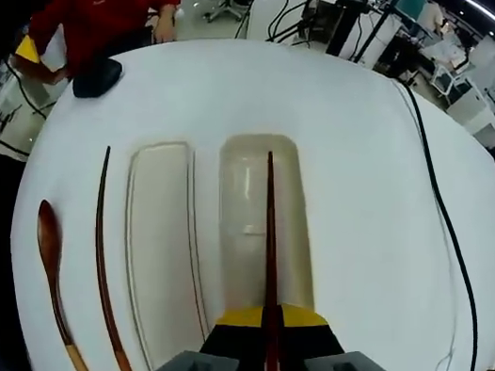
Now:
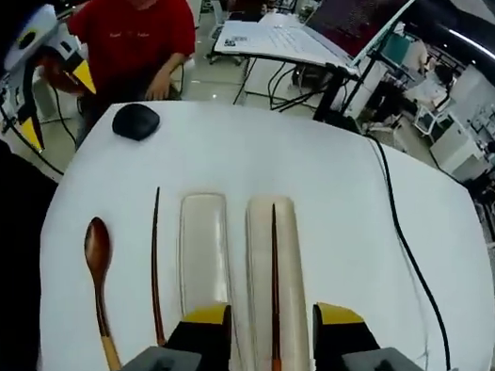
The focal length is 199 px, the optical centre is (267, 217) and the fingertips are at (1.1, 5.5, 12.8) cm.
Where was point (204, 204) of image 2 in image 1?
[162, 158]
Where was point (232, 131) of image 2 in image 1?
[213, 65]
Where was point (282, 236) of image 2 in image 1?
[280, 194]
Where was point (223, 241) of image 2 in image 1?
[186, 205]
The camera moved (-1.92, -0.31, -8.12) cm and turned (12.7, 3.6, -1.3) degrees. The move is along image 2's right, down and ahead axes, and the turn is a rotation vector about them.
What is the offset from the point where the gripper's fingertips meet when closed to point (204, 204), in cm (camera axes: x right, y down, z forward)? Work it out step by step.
Same point in image 1: (162, 158)
Lens distortion: too large to triangulate
Depth by eye ~ 22.2 cm
Right of the camera ~ -7.3 cm
Down from the camera ~ -1.5 cm
From the fingertips = (right, down, depth) - fingertips = (-7.3, -1.5, 22.2) - (1.1, 5.5, 12.8) = (-8.4, -7.0, 9.4) cm
Between the fingers? no
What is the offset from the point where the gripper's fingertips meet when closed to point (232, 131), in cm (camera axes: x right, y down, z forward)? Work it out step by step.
Same point in image 1: (213, 65)
Lens distortion: too large to triangulate
Depth by eye ~ 28.9 cm
Right of the camera ~ -5.4 cm
Down from the camera ~ -13.5 cm
From the fingertips = (right, down, depth) - fingertips = (-5.4, -13.5, 28.9) - (1.1, 5.5, 12.8) = (-6.5, -19.0, 16.1) cm
Between the fingers? no
